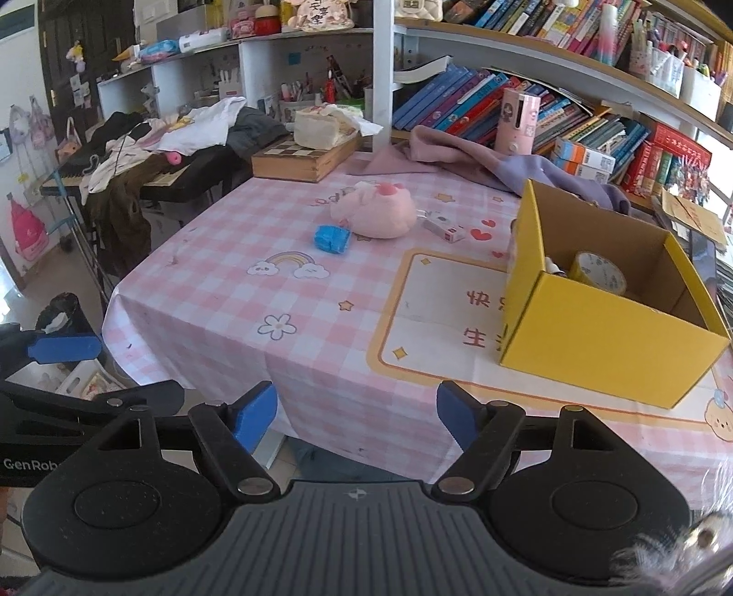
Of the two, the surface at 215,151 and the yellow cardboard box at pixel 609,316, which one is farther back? The surface at 215,151 is the farther one.
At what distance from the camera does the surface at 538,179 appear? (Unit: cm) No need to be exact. Looks like 58 centimeters.
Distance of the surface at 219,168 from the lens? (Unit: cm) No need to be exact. That's 72 centimeters.
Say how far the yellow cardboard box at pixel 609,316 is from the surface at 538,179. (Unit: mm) That's roughly 457 millimeters.
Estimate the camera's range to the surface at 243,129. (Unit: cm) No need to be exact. 74 centimeters from the camera.
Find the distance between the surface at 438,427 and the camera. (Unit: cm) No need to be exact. The camera is 30 centimeters from the surface at 438,427.
